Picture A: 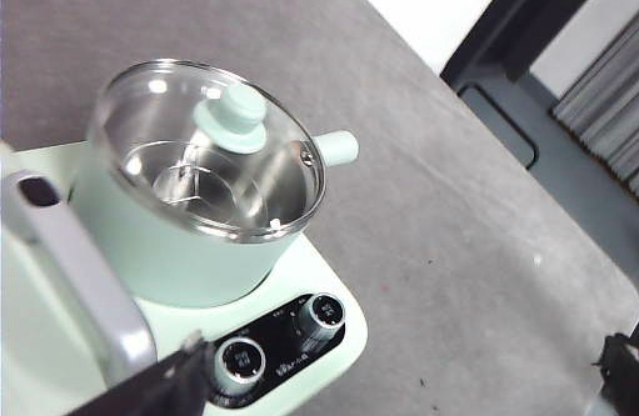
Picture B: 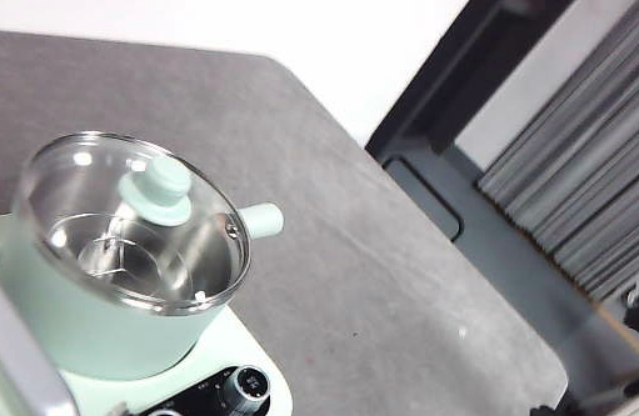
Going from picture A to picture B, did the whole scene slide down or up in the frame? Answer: down
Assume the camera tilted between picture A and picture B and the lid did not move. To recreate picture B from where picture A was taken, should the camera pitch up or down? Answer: up
